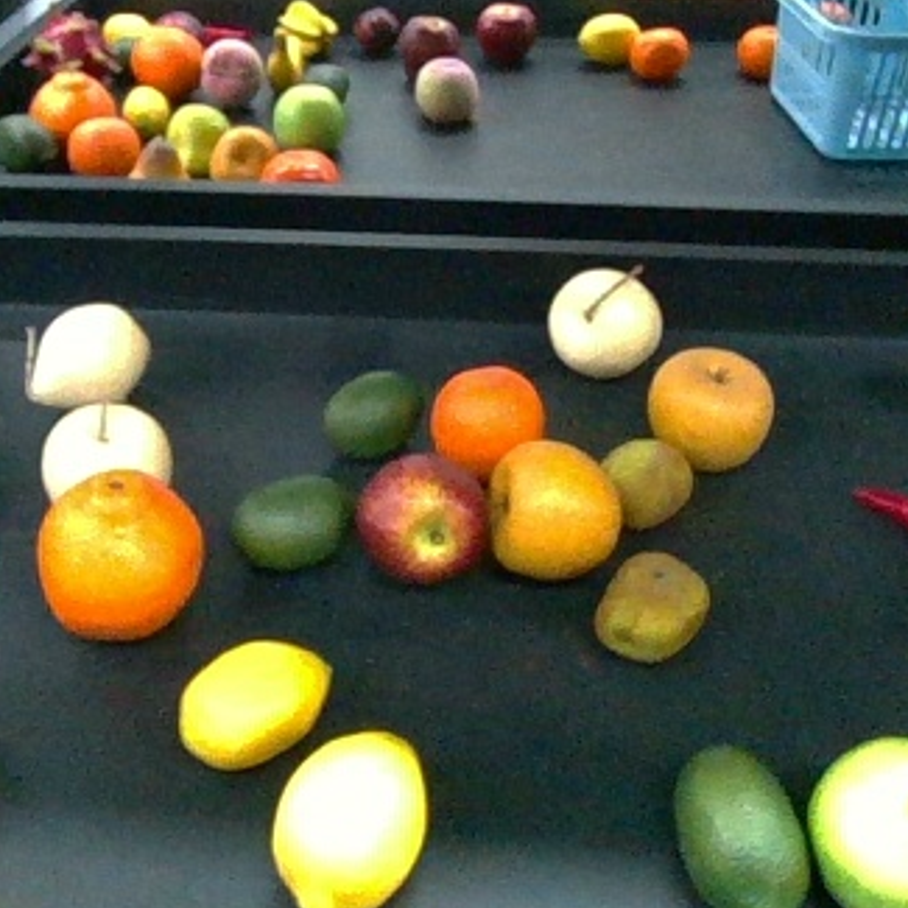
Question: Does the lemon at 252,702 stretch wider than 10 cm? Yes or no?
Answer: No

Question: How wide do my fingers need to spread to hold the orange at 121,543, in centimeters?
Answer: I'd estimate 9.4 cm.

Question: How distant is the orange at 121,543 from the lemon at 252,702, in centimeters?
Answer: Straight line: 12.1 cm.

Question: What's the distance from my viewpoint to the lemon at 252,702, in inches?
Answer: The lemon at 252,702 sits about 22.6 in away.

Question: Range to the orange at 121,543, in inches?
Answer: Looks like 24.8 in.

